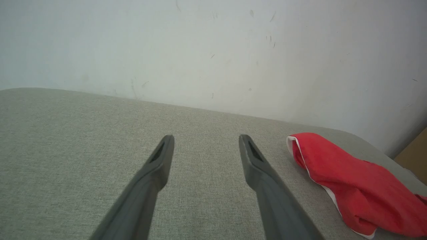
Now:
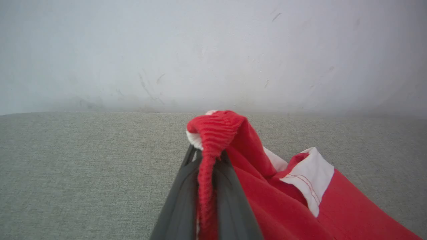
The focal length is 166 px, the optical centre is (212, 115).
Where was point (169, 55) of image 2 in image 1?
[153, 68]
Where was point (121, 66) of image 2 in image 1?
[120, 73]
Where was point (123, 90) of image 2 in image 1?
[117, 90]
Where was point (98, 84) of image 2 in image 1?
[100, 85]
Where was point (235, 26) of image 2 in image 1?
[191, 55]
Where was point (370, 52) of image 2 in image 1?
[268, 74]
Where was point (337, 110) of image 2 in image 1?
[261, 113]
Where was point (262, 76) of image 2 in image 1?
[209, 86]
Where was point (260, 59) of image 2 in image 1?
[207, 74]
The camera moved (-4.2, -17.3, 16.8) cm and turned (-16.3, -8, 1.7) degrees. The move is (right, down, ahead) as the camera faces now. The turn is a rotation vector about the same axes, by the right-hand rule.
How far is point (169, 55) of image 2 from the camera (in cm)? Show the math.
In image 1: (153, 68)
Lens distortion: small
Corrected for the turn = (153, 68) rotated by (16.3, 8, -1.7) degrees = (170, 16)
Shift in y = 16 - 55 = -39 px
Pixels from centre = 16 - 115 = -99 px
Depth = (focal length · move down - pixels from centre · move ahead) / shift = (166 · (-17.3) - (-99) · 16.8) / (-39) = (-2871.8 - (-1663.2)) / (-39) = -1208.6 / (-39) = 31.0 cm
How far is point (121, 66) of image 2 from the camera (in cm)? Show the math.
In image 1: (120, 73)
Lens distortion: small
Corrected for the turn = (120, 73) rotated by (16.3, 8, -1.7) degrees = (138, 25)
Shift in y = 25 - 66 = -41 px
Pixels from centre = 25 - 115 = -90 px
Depth = (focal length · move down - pixels from centre · move ahead) / shift = (166 · (-17.3) - (-90) · 16.8) / (-41) = (-2871.8 - (-1512)) / (-41) = -1359.8 / (-41) = 33.2 cm
